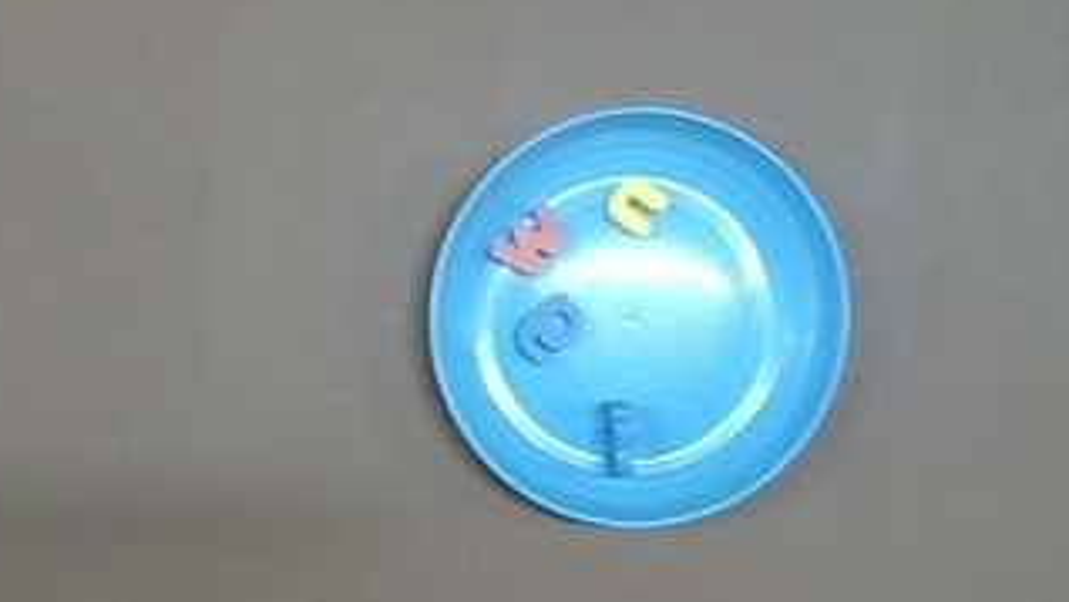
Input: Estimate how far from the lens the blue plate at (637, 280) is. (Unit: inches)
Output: About 24.8 inches.
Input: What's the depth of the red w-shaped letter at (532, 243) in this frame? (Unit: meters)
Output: Maybe 0.626 meters.
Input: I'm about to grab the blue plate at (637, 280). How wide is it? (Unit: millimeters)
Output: Roughly 197 millimeters.
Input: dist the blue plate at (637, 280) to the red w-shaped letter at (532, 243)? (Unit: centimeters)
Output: approx 5.4 centimeters
